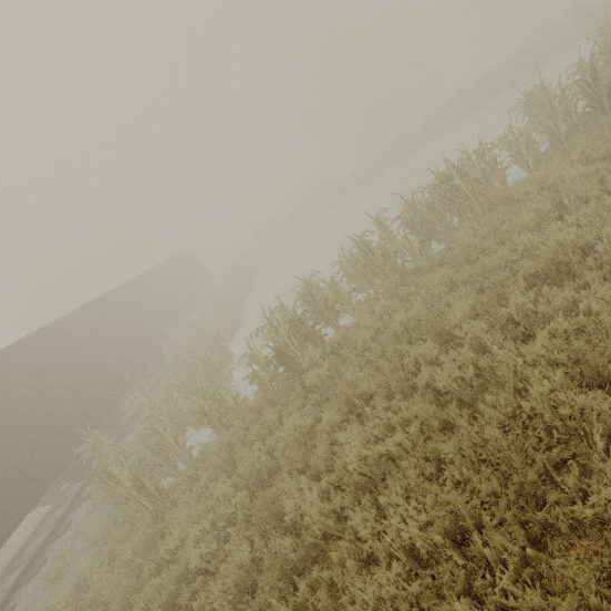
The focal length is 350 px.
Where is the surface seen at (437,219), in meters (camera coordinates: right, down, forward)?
(3.81, -2.46, 9.96)

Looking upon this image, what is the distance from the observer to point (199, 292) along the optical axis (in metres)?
26.4

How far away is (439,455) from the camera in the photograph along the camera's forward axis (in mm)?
4262

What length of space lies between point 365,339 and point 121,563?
6.70 meters

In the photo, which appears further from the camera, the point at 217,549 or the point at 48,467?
the point at 48,467

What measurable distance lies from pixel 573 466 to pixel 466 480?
3.47 feet

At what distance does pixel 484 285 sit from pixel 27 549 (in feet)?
46.3

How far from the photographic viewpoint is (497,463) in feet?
12.9

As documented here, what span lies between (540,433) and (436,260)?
5.53 m

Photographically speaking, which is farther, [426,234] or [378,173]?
[378,173]

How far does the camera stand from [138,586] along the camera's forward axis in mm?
5863

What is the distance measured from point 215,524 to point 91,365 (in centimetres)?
960

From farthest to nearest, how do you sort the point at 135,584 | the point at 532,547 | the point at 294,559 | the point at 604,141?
the point at 604,141 → the point at 135,584 → the point at 294,559 → the point at 532,547

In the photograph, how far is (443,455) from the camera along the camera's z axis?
409cm

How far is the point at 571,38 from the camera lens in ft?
68.5

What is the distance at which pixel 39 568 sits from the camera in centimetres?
871

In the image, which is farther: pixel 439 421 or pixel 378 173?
pixel 378 173

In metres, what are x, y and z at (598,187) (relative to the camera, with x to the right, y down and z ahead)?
(5.56, -2.24, 6.46)

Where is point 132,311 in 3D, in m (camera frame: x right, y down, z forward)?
(-8.61, 0.29, 18.11)

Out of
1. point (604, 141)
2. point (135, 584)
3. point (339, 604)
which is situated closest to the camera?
point (339, 604)

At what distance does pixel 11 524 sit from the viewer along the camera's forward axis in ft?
27.9
